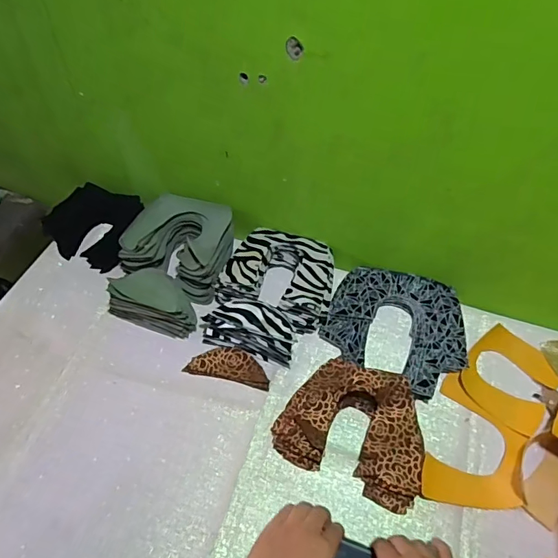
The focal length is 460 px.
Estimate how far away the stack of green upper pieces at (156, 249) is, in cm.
72.6
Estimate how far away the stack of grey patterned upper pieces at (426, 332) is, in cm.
66.0
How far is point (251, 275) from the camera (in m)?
0.673
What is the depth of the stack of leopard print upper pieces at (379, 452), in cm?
57.1
